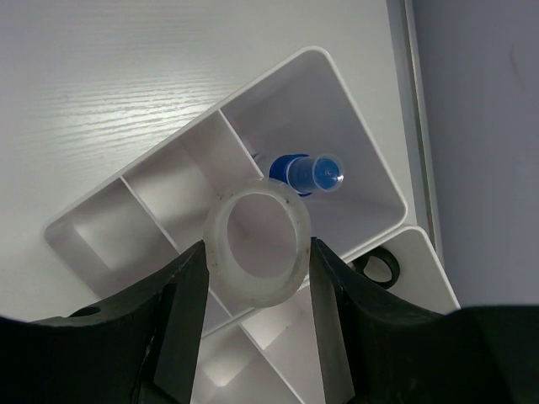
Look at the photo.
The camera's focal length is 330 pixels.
- State the distance between the gripper fingertips and the small blue-capped bottle.
- 39 millimetres.
